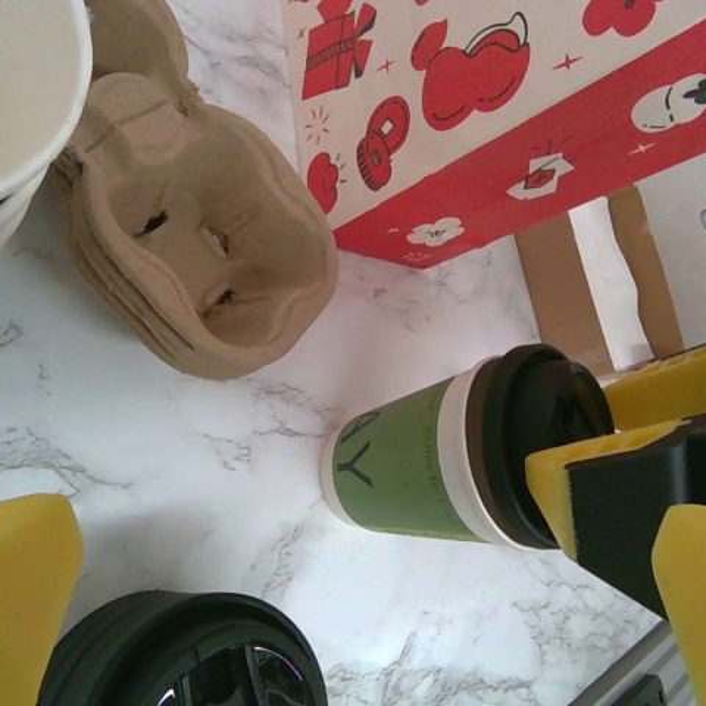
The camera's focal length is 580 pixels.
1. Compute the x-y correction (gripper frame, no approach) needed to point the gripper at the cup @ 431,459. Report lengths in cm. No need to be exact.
right: 3 cm, then down: 9 cm
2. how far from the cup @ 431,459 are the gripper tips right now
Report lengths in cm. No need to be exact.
around 16 cm
